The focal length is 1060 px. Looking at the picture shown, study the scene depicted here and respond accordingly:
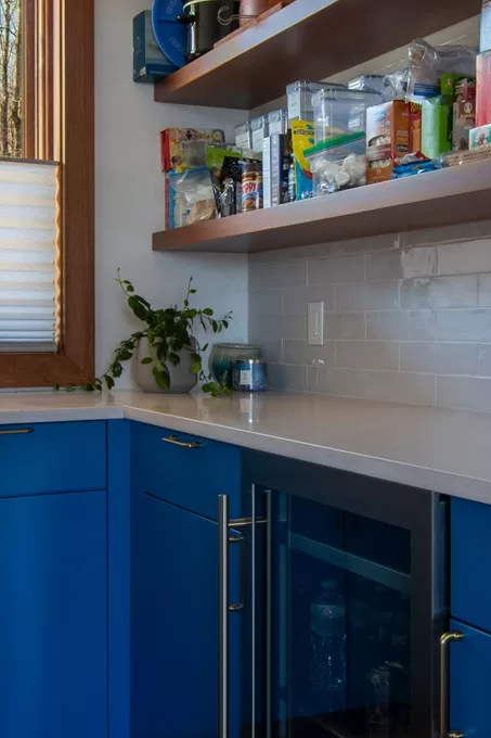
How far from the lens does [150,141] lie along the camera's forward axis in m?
3.20

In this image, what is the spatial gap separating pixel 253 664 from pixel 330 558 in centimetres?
34

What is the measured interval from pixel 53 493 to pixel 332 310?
0.86m

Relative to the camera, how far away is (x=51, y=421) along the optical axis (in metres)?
2.54

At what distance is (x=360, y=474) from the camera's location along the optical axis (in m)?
1.61

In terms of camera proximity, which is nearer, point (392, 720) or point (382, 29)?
point (392, 720)

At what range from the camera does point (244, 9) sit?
2.59 m

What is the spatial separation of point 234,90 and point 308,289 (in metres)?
0.63

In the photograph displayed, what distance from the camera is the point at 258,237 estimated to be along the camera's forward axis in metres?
2.79

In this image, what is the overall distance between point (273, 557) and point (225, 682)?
0.27m

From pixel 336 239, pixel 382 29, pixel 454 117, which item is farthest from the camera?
pixel 336 239

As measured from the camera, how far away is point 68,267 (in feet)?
10.2

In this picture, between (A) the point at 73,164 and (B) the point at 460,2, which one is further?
(A) the point at 73,164

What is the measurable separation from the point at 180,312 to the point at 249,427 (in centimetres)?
119

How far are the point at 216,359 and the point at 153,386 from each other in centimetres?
20

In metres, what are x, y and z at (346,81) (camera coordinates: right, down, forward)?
(0.27, -0.77, 2.78)

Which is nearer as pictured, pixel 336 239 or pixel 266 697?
pixel 266 697

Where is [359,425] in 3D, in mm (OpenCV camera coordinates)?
(213, 100, 2019)

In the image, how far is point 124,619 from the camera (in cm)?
267

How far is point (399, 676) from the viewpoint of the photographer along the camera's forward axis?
1.66 metres

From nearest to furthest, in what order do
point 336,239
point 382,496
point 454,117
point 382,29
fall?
point 382,496, point 454,117, point 382,29, point 336,239

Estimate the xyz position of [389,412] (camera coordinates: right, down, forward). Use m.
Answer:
(0.31, 0.09, 2.30)

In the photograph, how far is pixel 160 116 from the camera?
3202 mm
